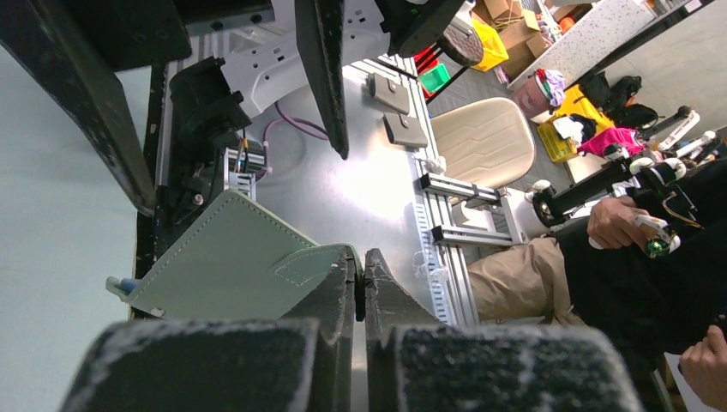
Point column 93, row 25 — depth? Answer in a sentence.
In camera coordinates, point column 93, row 25 has a depth of 15.4 centimeters.
How far away from the viewer does point column 595, row 262 sit? Answer in a sentence.
Point column 595, row 262 lies at roughly 85.0 centimeters from the camera.
How far from the camera would you say point column 577, row 296 is? Answer in a sentence.
In this image, the depth of point column 577, row 296 is roughly 85.2 centimeters.
Could you estimate how far point column 135, row 225 is from the camera? Answer in a sentence.
The distance from the camera to point column 135, row 225 is 44.3 centimeters.
Need depth of point column 581, row 257 from the camera. Answer in a sentence.
From the viewpoint of this photo, point column 581, row 257 is 84.8 centimeters away.
How much further from the lens than point column 41, row 358 is point column 196, row 178? Answer in a sentence.
The depth of point column 196, row 178 minus the depth of point column 41, row 358 comes out to 14.6 centimeters.
